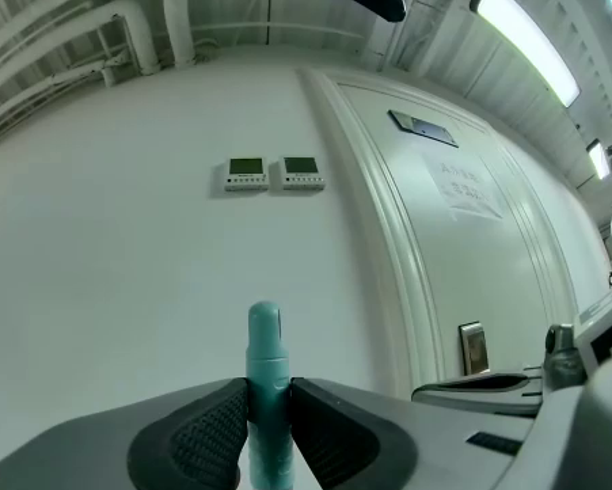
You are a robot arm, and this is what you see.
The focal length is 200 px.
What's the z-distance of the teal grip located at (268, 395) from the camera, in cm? 8.0
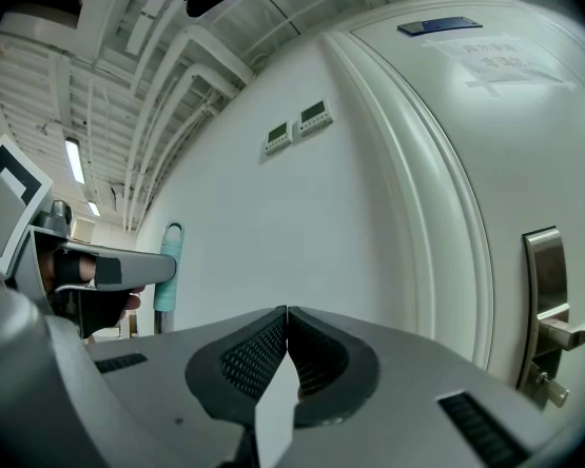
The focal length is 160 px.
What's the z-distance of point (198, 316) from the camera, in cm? 44.7
